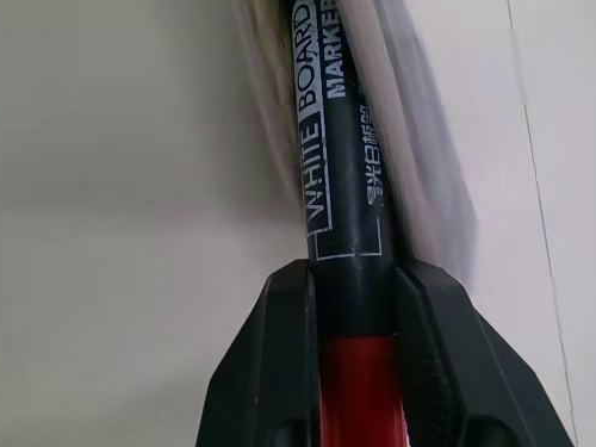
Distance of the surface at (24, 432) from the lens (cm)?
Approx. 10.4 cm.
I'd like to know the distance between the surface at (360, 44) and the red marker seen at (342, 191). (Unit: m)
Approx. 0.028 m.
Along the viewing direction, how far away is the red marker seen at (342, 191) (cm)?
Approx. 8.9 cm.
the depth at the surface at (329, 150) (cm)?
Approx. 9.0 cm.
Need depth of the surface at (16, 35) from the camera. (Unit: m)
Approx. 0.116 m.
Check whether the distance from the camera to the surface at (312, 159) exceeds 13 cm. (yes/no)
No.
